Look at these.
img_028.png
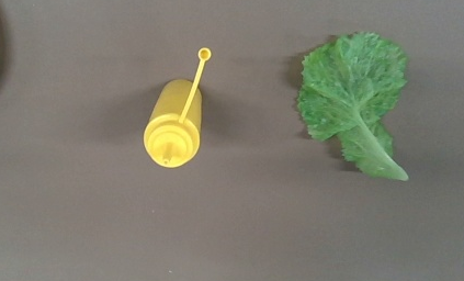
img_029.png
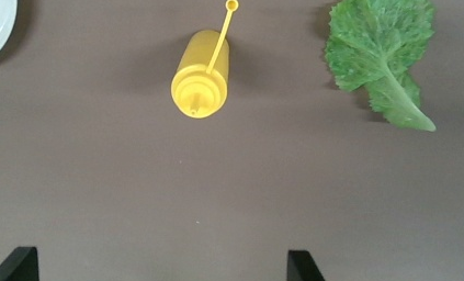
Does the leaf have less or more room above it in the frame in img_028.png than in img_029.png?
more
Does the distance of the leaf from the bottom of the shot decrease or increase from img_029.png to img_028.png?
decrease
